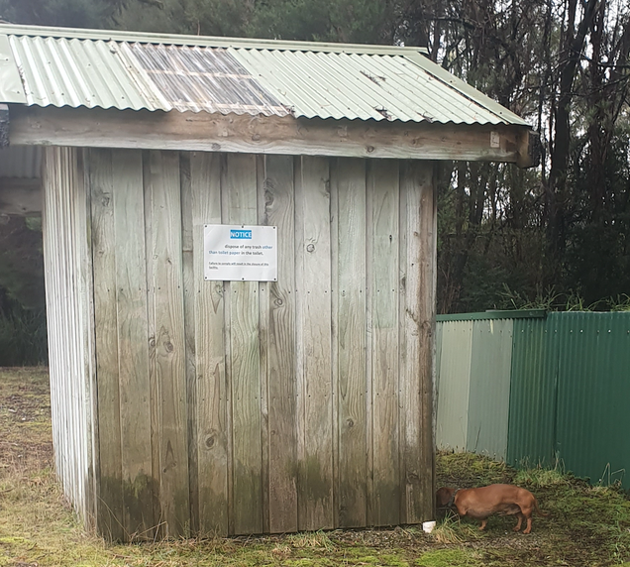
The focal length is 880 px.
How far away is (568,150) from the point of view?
12940 millimetres

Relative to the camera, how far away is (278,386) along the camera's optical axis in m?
5.26

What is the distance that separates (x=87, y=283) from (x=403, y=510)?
2.37 meters

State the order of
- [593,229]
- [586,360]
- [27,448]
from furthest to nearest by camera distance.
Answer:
[593,229], [27,448], [586,360]

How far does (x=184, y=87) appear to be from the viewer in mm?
5328

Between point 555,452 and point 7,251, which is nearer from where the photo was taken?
point 555,452

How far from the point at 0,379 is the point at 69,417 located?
33.6ft

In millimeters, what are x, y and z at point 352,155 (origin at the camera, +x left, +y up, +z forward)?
(-213, 738, 5051)

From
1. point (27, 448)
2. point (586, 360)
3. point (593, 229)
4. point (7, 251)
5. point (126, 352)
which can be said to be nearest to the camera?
point (126, 352)

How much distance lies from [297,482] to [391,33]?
8390 mm

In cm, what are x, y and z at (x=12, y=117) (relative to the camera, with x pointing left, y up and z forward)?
(155, 85, 445)

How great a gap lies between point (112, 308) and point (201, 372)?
2.08ft

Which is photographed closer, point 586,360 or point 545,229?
point 586,360

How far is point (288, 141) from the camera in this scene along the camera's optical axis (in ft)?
16.2

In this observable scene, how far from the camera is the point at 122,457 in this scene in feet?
16.3

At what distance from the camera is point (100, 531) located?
4.97 m

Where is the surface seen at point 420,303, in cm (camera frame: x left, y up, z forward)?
(-65, -12, 547)

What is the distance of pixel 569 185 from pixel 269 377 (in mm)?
8730

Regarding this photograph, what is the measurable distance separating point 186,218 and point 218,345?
762 mm

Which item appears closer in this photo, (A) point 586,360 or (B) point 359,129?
(B) point 359,129

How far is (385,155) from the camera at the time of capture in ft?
16.8

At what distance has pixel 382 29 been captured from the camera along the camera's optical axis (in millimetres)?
12097

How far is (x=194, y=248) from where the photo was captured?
16.7ft
